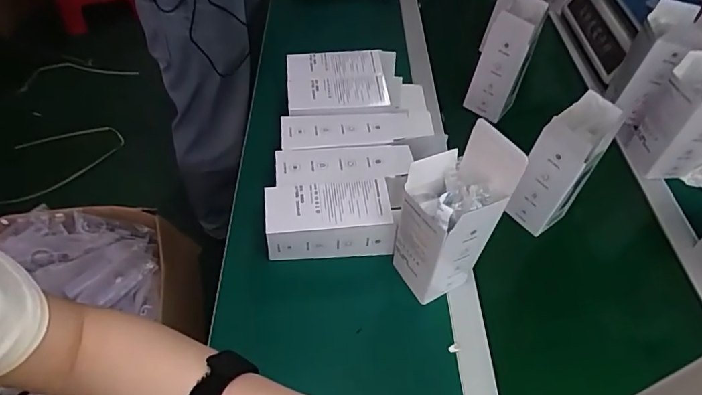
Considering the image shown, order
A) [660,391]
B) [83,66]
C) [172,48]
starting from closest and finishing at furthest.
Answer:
1. [660,391]
2. [172,48]
3. [83,66]

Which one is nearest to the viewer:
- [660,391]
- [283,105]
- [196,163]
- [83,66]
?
[660,391]

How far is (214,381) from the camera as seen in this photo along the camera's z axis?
31.6 cm

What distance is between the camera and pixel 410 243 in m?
0.56

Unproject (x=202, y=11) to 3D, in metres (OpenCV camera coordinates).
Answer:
(-0.294, -0.370, 0.927)

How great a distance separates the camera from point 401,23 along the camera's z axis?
1.11 meters

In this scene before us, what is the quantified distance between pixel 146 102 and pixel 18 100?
488mm

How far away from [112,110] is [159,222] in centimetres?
90.2

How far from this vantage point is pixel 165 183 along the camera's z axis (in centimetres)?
180.3

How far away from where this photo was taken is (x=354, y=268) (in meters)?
0.64

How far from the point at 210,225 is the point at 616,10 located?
1191 millimetres

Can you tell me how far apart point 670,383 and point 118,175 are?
1.90 m

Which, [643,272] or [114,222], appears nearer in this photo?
[643,272]

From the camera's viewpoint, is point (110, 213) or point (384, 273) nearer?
point (384, 273)

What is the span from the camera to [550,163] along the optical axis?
1.975 feet

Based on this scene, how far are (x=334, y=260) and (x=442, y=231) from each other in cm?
20.0

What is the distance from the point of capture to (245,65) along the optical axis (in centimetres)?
102.8

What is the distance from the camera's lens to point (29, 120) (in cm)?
176.2

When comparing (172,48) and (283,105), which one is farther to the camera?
(172,48)

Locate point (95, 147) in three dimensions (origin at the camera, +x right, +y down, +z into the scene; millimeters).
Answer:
(-973, -190, 1781)

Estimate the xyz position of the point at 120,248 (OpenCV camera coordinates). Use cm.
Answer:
(-50.8, 11.1, 102.9)

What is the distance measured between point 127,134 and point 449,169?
1.58 meters

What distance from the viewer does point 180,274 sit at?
1091mm
